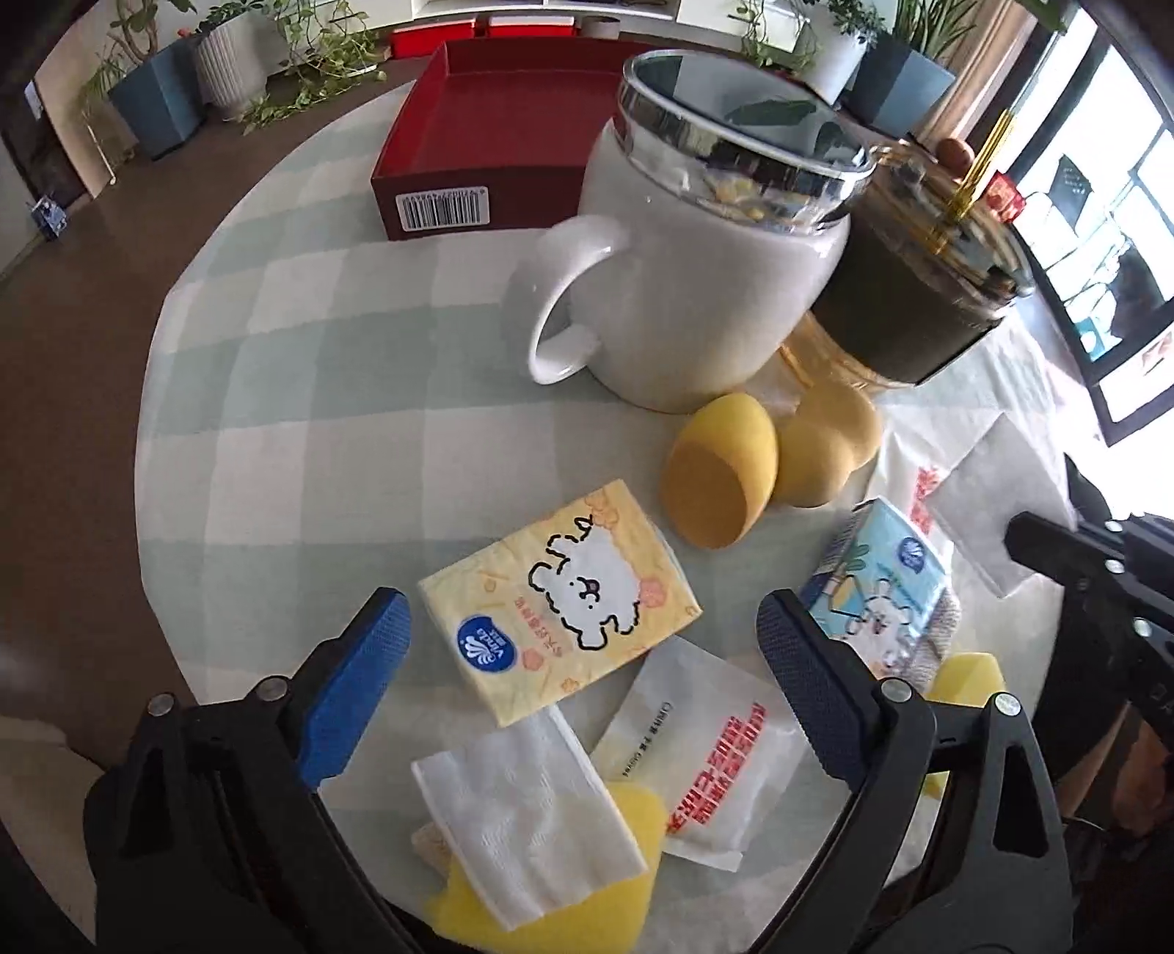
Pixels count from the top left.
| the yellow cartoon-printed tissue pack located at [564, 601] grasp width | 50 millimetres |
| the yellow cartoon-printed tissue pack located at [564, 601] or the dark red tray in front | The yellow cartoon-printed tissue pack |
